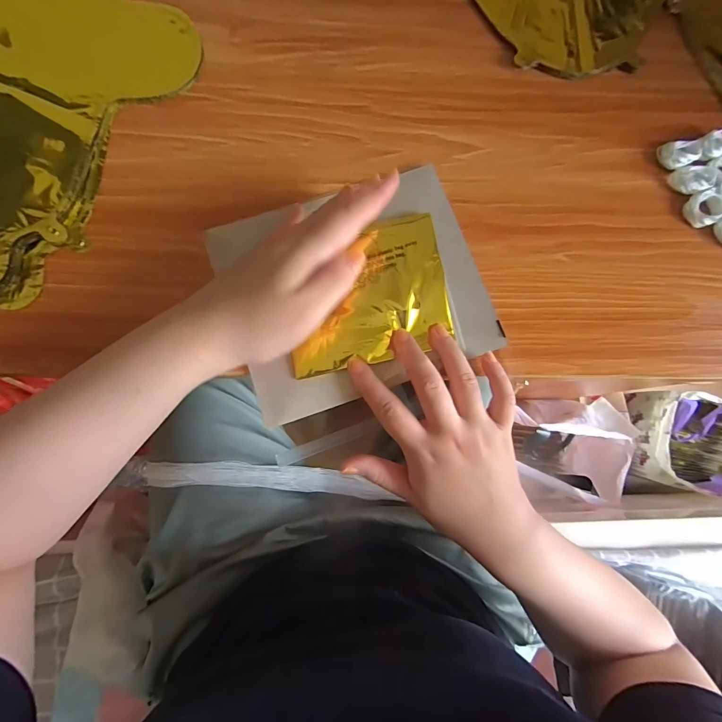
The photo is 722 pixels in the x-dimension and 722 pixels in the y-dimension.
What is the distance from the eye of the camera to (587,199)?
0.316 m

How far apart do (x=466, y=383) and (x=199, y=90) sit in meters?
0.325

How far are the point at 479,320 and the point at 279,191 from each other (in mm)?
192

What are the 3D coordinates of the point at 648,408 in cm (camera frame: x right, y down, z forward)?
(72.6, 11.9, 94.6)

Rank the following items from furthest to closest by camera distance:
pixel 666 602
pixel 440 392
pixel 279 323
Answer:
pixel 666 602, pixel 440 392, pixel 279 323

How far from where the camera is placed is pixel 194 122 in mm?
306

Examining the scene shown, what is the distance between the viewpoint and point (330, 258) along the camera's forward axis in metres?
0.228

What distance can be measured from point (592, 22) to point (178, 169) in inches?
15.52

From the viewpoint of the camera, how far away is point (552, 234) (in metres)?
0.310

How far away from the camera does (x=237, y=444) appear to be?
0.496 meters

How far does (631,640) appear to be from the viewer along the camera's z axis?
295 mm

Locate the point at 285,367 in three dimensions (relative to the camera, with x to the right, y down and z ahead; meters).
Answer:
(-0.056, 0.005, 0.275)

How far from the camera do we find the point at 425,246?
0.292 m

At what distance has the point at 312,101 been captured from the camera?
1.050ft

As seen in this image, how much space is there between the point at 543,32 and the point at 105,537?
754mm

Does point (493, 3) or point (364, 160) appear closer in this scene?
point (364, 160)

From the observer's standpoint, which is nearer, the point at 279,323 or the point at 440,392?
the point at 279,323

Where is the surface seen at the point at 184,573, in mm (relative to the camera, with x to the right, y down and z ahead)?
(-196, 237, 416)

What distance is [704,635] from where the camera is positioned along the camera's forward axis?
0.496 m

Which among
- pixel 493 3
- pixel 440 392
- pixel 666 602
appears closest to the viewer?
pixel 440 392

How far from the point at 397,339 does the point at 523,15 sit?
1.077ft

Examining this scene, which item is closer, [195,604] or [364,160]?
[364,160]

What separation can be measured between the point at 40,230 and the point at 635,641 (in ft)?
1.816
